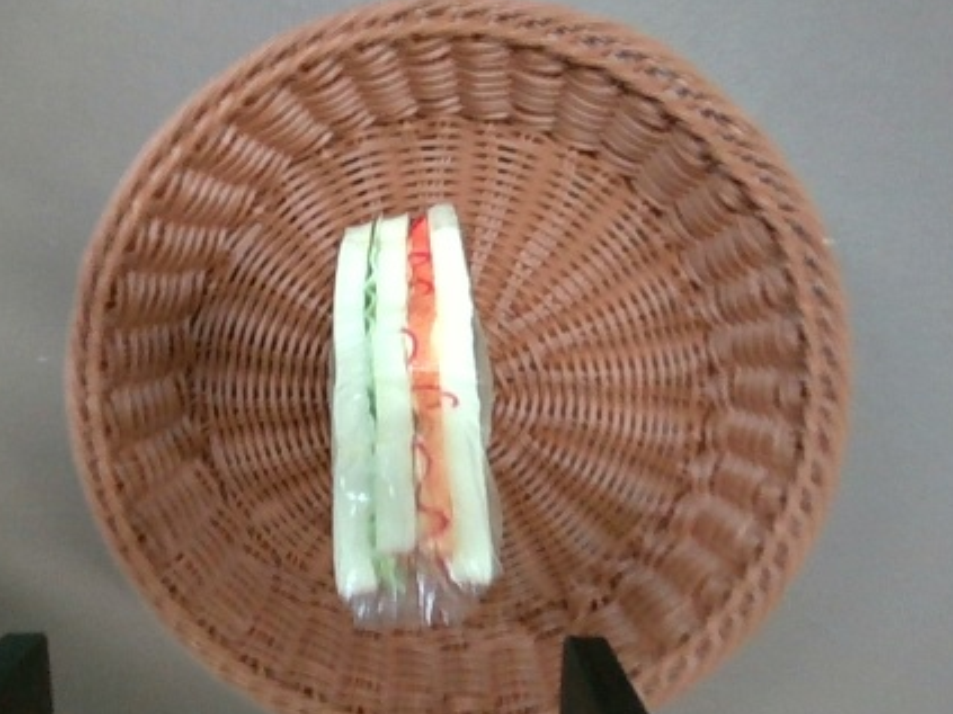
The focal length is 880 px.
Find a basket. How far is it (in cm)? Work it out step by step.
Position in the image: (658, 300)
Endpoints: (77, 314), (840, 436)
Span in the image = sqrt((840 - 77)^2 + (436 - 314)^2) = 773 px
Physical span ≈ 28.7 cm
Distance from the camera = focal length * physical span / span in the image = 880 * 28.7 / 773 = 32.7 cm
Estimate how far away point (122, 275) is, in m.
0.337
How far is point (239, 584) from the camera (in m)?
0.375
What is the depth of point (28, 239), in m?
0.385
